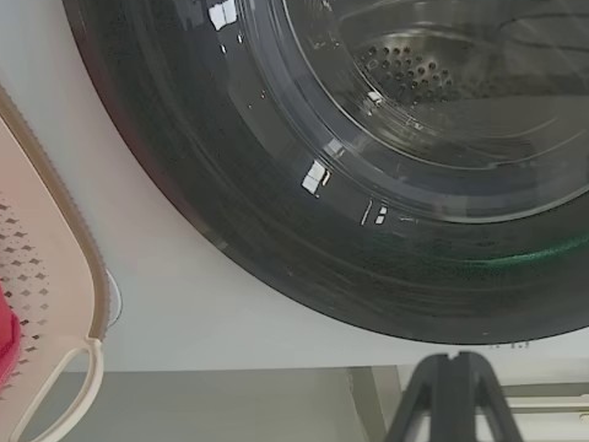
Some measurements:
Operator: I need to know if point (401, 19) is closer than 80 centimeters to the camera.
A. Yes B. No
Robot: A
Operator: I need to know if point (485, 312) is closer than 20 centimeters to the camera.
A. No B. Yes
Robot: A
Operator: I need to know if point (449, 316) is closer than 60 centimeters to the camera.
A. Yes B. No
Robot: A
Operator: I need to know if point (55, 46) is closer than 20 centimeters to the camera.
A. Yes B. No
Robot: B
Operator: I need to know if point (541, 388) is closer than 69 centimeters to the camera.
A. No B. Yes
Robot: A
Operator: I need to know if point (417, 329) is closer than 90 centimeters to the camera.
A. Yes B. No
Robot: A
